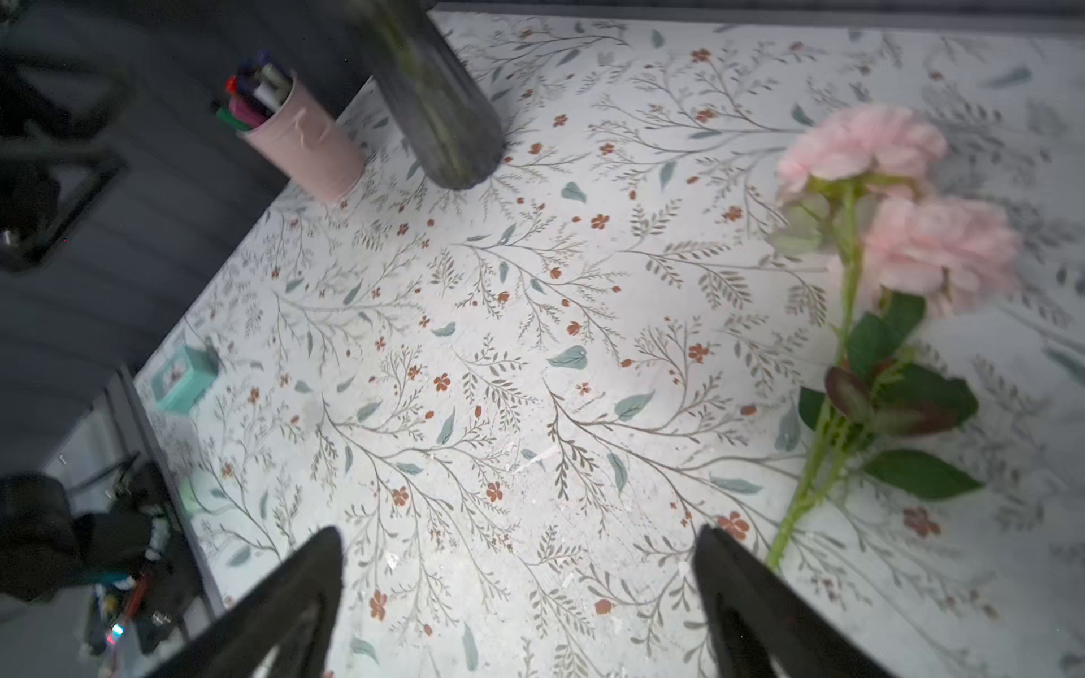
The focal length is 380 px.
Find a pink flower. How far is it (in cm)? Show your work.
Position in the image: (876, 137)
Edge pixels: (856, 106), (863, 171)
Size in the image = √((863 - 856)² + (171 - 106)²) = 65 px
Actual size ≈ 3.7 cm
Depth = focal length × actual size / size in the image = 380 × 3.7 / 65 = 21.6 cm
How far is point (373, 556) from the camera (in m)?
0.31
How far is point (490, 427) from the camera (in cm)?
31.5
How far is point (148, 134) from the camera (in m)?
0.50
